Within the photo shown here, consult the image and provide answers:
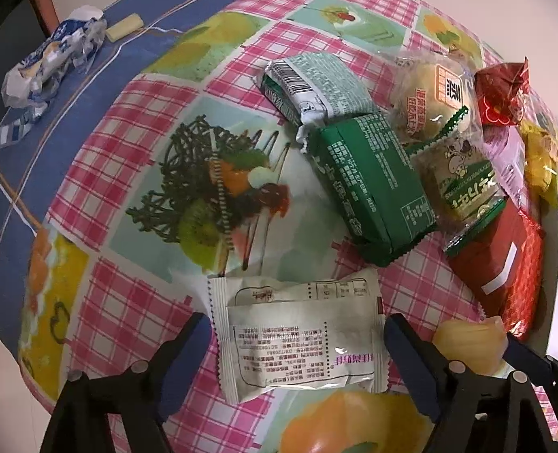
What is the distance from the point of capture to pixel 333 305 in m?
0.107

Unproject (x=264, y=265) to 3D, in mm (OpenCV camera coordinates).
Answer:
(-8, 20, 127)

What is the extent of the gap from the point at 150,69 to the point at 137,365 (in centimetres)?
20.8

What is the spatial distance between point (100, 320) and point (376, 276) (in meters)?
0.160

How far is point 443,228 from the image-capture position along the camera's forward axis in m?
0.140

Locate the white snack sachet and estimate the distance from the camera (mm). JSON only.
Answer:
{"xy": [303, 338], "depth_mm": 102}

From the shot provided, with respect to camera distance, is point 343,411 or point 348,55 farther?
point 348,55

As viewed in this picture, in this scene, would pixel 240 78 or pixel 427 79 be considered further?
pixel 240 78

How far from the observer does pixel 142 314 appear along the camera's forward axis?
0.115m

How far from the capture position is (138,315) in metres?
0.114

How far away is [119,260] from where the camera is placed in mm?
120

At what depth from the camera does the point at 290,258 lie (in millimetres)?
129

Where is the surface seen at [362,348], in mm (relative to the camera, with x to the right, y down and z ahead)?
(39, 57, 101)

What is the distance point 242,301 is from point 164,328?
4.9 centimetres

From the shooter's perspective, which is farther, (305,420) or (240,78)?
(240,78)

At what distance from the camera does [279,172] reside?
14.0 cm

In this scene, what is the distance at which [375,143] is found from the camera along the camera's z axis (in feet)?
0.370

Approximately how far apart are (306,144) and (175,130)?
0.275 ft
